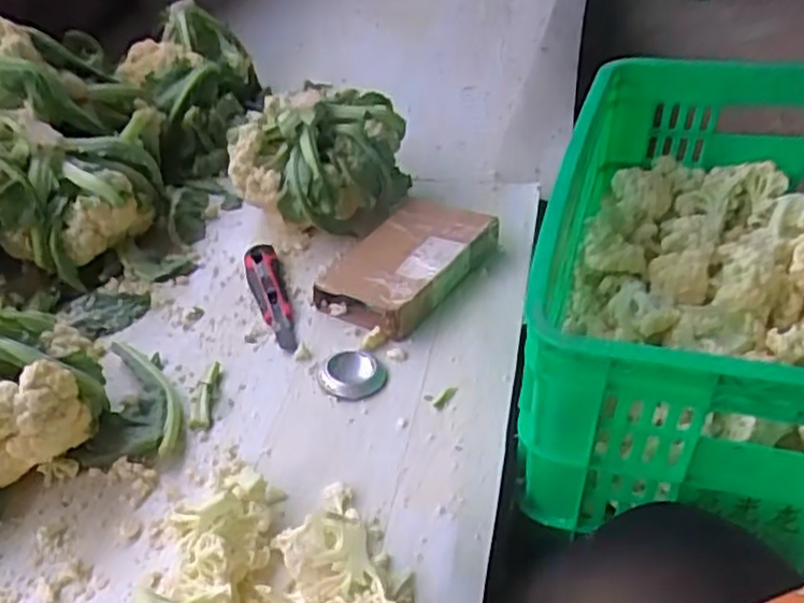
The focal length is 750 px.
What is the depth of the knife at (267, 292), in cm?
80.0
